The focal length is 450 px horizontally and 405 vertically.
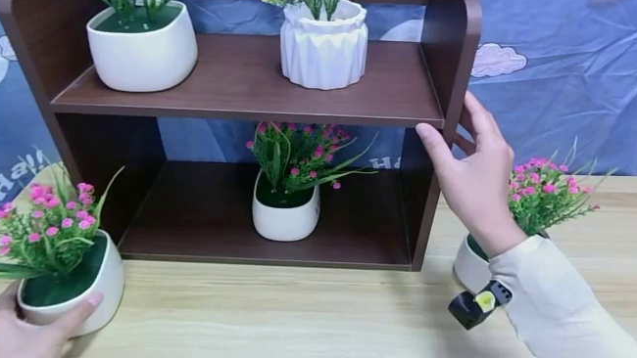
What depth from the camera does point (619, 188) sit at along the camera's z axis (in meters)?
0.70

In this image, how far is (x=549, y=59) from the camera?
602mm

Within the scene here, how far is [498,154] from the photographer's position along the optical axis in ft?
1.30

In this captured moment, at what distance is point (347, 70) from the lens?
0.46 metres

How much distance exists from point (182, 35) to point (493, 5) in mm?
394

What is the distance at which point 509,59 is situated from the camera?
60.6cm

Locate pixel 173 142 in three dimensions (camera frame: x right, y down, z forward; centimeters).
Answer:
(-23.0, -6.5, 73.1)

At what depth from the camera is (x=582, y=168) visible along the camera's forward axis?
729mm

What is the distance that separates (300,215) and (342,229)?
8.1cm

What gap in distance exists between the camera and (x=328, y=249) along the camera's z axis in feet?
2.04

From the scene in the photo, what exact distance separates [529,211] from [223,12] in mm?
455

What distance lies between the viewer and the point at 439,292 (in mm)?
579

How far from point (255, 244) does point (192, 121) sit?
24.0 centimetres

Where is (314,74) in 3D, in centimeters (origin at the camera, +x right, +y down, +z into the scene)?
(-0.5, -11.9, 45.4)

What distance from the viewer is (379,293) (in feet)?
1.89

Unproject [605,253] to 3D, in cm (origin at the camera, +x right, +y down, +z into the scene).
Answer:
(39.4, 11.2, 63.0)
